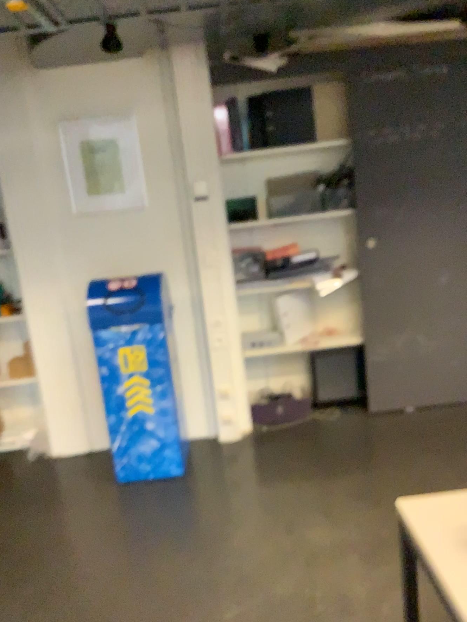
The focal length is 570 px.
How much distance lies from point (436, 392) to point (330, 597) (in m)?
1.85

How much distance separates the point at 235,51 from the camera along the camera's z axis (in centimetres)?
321

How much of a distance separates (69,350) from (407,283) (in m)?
2.03

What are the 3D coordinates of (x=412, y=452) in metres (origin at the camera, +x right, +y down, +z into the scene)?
(0.95, 0.75, 3.03)

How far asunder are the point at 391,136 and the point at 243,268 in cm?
113

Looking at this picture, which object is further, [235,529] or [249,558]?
[235,529]

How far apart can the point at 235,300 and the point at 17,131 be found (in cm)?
156

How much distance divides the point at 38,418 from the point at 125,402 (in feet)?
3.65

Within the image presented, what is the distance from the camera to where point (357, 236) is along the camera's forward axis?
3.36 m

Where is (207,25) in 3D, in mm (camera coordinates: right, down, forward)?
(-109, -1169, 2364)

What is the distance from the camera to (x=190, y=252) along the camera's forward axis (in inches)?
128

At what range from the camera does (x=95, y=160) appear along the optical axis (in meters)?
3.18

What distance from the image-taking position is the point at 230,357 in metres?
3.37

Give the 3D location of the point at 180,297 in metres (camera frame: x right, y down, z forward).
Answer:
(-0.31, -0.08, 3.33)

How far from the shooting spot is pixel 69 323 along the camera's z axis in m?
3.35

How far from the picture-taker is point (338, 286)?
142 inches

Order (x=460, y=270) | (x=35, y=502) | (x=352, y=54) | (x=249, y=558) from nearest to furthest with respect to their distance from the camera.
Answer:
(x=249, y=558), (x=35, y=502), (x=352, y=54), (x=460, y=270)

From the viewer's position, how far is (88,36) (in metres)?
2.52

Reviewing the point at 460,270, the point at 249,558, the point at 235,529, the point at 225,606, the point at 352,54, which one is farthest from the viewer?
the point at 460,270

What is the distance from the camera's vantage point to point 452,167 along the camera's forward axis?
3285 mm

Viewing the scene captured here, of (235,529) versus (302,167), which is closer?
(235,529)

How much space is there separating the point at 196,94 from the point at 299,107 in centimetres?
62
